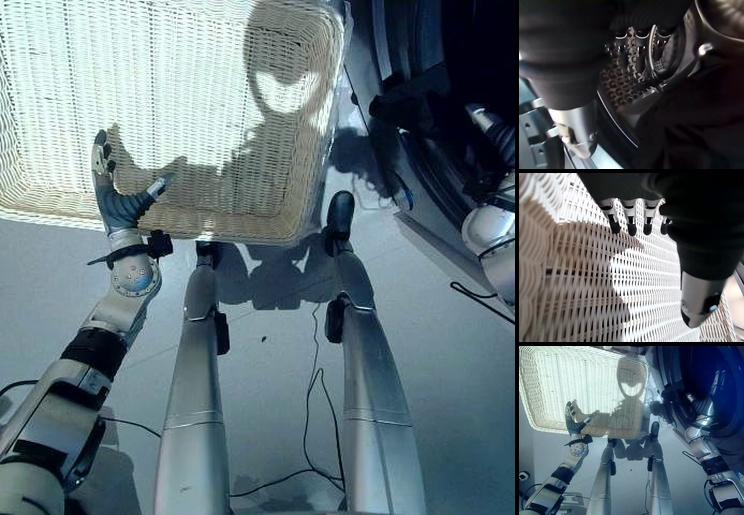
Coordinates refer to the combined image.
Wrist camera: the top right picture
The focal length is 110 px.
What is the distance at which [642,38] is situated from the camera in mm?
126

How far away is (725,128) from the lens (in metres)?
0.119

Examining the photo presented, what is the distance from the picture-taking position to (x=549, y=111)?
0.074 m

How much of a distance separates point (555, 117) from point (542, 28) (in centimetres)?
5.5

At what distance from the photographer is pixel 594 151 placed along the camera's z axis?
0.095m

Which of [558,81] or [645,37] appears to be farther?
[645,37]

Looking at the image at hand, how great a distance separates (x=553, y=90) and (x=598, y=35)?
0.038m

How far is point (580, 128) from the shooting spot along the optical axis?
8.0 centimetres

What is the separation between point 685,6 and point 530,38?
8.4 cm

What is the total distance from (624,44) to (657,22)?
0.274 ft

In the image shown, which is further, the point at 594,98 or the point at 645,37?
the point at 645,37

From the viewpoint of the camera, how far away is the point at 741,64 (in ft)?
0.524

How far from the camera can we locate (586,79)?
63 mm

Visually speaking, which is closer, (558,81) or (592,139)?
(558,81)

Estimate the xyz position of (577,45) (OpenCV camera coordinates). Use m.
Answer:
(-0.021, -0.020, 0.049)

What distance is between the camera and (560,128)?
3.14 inches

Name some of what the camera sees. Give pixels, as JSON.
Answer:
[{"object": "perforated steel washer drum", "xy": [635, 81]}]

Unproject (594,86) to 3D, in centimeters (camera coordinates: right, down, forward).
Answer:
(-2.0, -0.2, 7.1)
